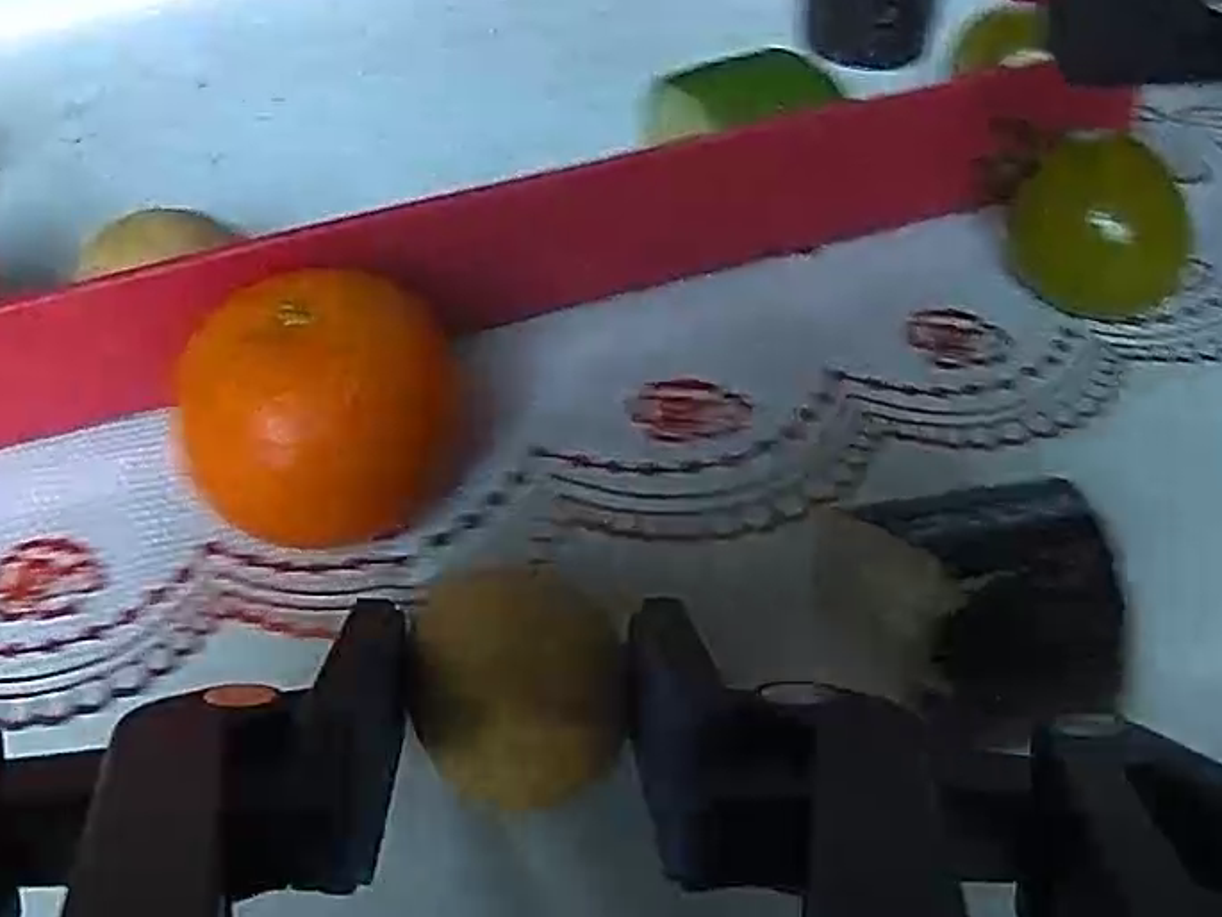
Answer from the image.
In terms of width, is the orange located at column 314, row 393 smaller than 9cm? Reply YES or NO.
YES
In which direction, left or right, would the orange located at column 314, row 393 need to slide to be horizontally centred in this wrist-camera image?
right
